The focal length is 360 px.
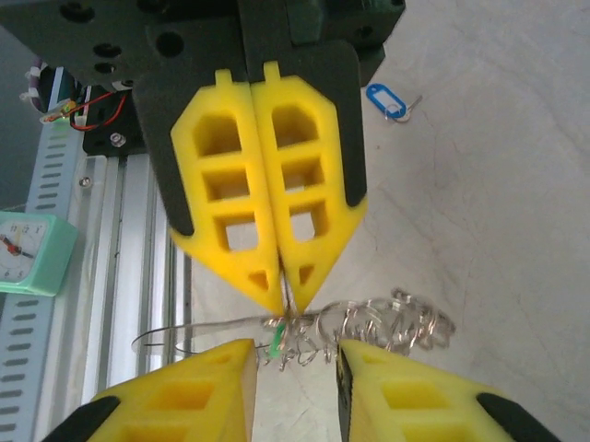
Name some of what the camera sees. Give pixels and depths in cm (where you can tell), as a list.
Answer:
- blue key (386, 99): 36.1 cm
- small green key (276, 346)

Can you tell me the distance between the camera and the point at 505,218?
0.308 m

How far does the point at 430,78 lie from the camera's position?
0.373 meters

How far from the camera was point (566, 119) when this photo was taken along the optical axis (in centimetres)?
34.7

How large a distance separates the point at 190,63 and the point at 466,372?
0.903 feet

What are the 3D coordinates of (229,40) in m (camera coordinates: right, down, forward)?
(-0.014, -0.042, 0.084)

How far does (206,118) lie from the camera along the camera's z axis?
0.275ft

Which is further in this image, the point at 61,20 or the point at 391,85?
the point at 391,85

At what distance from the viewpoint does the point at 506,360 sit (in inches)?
10.35

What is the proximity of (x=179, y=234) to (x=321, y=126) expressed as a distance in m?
0.044

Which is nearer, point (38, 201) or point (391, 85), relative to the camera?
point (38, 201)

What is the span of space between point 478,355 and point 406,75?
0.905ft

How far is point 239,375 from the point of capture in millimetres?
71

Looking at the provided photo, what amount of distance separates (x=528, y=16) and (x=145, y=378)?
1.703ft

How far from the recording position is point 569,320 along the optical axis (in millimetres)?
273

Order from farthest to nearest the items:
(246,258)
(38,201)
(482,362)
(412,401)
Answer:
1. (38,201)
2. (482,362)
3. (246,258)
4. (412,401)

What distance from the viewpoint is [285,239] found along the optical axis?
3.67 inches

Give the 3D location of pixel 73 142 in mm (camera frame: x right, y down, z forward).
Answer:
(-212, -78, 351)
